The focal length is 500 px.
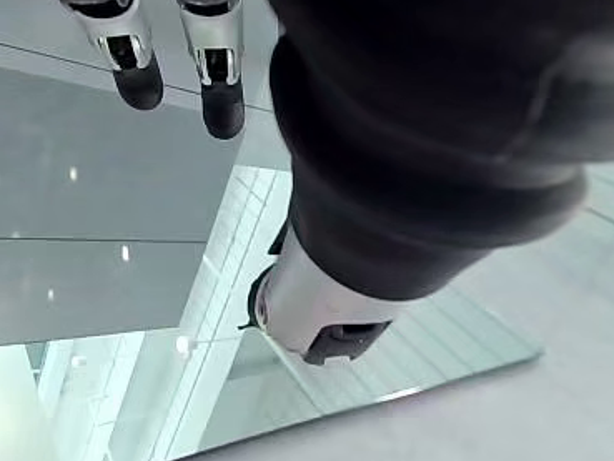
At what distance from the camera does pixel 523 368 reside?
492 mm

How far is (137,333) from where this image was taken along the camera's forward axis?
351 millimetres

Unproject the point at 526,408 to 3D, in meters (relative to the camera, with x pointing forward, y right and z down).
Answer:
(0.443, 0.185, 0.149)

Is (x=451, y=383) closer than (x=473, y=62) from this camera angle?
No

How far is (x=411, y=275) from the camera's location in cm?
9.1

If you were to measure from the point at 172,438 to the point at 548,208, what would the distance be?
0.909ft

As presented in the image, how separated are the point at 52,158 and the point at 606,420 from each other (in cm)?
58.9

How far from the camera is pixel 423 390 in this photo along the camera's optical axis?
1.322ft

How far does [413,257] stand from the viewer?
0.084 meters

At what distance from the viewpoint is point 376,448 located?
13.44 inches

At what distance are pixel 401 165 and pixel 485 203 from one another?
0.013m

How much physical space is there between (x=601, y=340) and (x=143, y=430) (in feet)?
1.755

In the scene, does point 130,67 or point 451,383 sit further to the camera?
point 451,383

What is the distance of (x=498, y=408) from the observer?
42.8 cm

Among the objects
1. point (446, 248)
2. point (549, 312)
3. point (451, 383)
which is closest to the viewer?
point (446, 248)

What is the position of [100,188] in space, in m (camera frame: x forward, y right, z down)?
(0.493, -0.208, -0.042)

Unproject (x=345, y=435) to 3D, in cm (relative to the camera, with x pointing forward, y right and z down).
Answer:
(33.9, 2.4, 13.3)

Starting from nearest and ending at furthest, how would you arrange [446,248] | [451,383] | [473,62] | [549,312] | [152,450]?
[473,62], [446,248], [152,450], [451,383], [549,312]

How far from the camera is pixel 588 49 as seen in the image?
51 mm

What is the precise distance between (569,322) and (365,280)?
1.986 feet

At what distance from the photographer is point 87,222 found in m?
0.438

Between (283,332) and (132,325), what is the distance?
0.229m

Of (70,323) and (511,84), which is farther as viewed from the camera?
(70,323)
